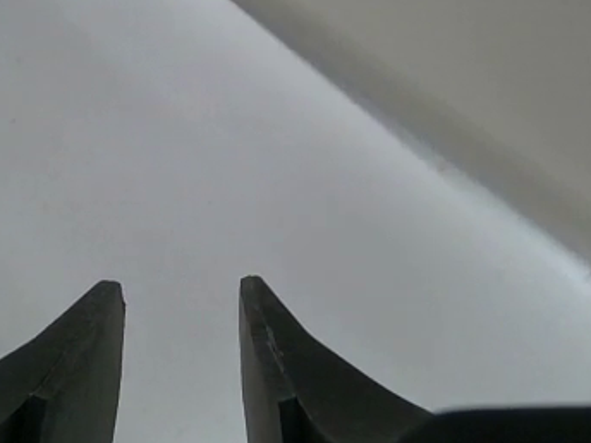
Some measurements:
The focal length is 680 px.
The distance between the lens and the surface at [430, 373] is 47 centimetres.
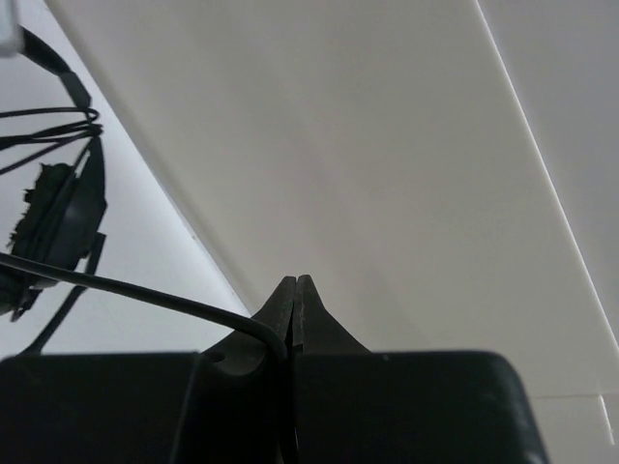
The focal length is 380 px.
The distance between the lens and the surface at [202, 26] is 52 centimetres.
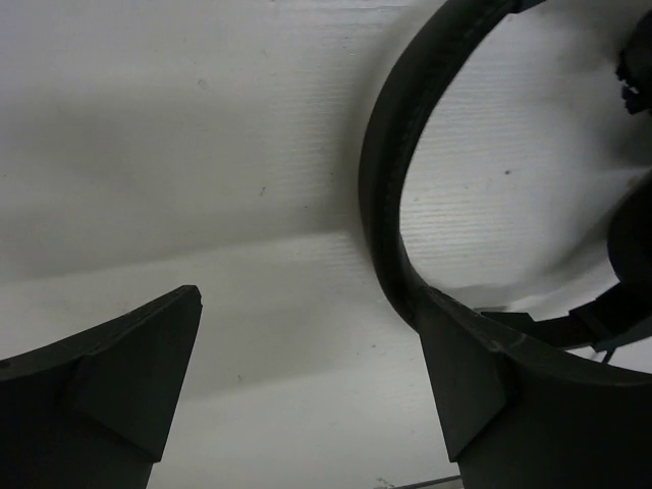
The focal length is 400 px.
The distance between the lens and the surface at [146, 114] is 14 centimetres.
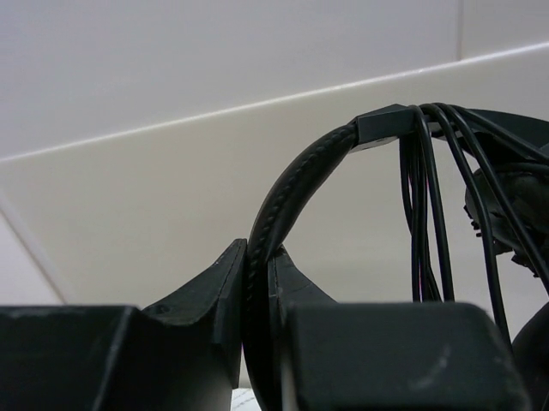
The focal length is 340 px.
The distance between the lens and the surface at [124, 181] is 47 centimetres.
